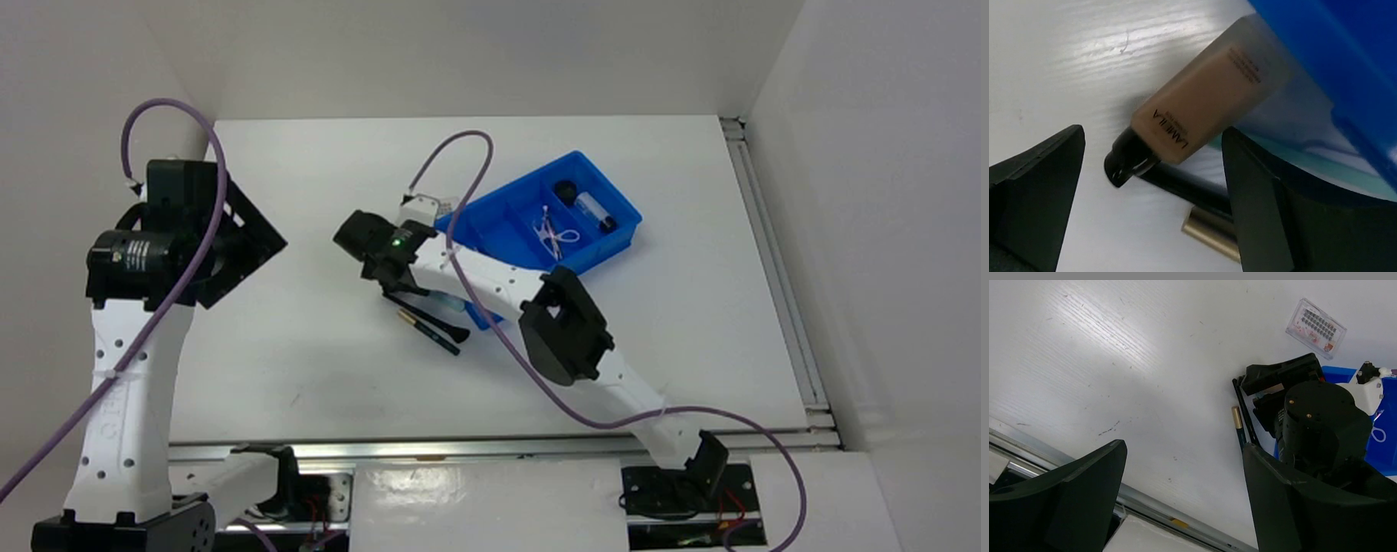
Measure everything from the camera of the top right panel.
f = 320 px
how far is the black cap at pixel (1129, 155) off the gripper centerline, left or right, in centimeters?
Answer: Left 1.1 cm.
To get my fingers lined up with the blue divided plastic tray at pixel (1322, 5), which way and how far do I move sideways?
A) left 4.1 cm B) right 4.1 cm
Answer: B) right 4.1 cm
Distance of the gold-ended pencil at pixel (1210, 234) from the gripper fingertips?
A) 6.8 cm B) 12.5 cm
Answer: A) 6.8 cm
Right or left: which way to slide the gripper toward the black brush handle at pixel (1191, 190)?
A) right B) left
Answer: A) right
